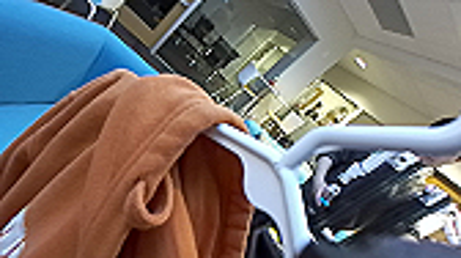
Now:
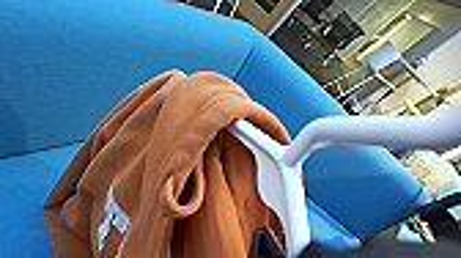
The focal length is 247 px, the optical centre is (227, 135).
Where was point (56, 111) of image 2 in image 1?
out of view
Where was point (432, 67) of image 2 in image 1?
[282, 84]
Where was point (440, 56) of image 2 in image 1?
[289, 75]
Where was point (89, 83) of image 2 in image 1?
out of view
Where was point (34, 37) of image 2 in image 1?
out of view
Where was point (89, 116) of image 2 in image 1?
out of view
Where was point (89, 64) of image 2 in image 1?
out of view
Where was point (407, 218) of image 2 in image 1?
hidden
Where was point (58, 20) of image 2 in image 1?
out of view
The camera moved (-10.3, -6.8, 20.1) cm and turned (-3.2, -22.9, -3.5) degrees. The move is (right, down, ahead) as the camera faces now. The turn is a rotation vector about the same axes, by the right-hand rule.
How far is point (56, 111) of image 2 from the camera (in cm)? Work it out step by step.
In image 1: out of view, so can't triangulate
Depth by eye ~ 44.3 cm
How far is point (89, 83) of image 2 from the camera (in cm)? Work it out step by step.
In image 1: out of view, so can't triangulate
Depth by eye ~ 44.6 cm
